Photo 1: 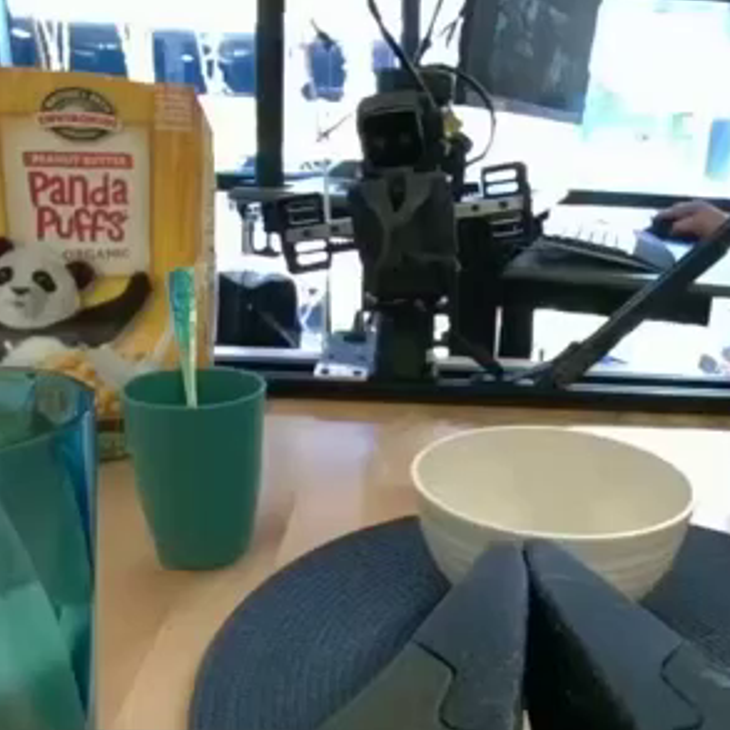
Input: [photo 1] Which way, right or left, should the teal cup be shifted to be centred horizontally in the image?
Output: Right
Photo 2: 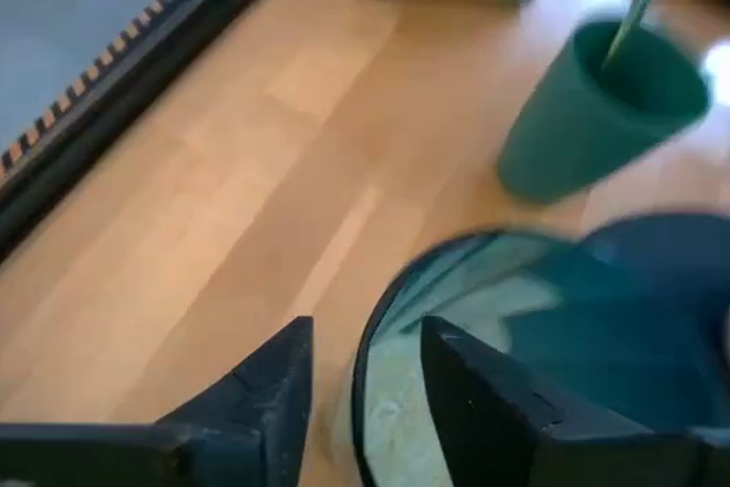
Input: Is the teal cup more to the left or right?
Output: Right
